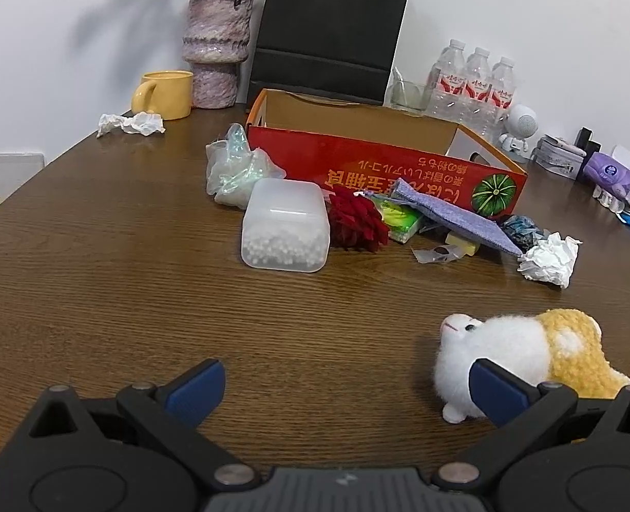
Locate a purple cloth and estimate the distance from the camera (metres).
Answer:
(456,220), 0.343 metres

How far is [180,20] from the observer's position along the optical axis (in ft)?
2.228

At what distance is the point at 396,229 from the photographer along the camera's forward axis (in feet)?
1.149

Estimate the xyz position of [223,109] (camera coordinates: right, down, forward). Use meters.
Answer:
(-0.180, -0.282, 0.693)

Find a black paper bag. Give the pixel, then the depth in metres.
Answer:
(332,22), 0.606 metres

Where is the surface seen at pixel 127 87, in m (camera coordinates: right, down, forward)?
(-0.440, -0.388, 0.751)

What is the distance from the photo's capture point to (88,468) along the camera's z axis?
2.11 inches

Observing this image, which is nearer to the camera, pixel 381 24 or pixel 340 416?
pixel 340 416

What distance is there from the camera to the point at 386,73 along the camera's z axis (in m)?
0.647

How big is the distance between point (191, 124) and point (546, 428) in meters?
0.635

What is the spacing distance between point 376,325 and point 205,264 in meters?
0.137

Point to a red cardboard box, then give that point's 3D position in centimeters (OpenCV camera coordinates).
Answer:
(390, 168), at (8.0, -9.3, 39.6)

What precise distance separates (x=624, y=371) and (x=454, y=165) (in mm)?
277

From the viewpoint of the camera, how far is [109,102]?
76.5cm

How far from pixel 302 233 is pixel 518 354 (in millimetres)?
170

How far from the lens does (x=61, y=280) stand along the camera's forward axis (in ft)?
0.805

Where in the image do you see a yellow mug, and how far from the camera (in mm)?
(165, 93), 570 mm

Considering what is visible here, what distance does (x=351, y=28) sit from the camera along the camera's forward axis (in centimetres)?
61.0

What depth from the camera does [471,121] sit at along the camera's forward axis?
0.767m

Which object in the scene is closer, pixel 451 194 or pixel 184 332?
pixel 184 332

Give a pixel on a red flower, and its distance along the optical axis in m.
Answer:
(354, 222), 0.309 m

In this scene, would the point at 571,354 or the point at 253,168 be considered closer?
the point at 571,354
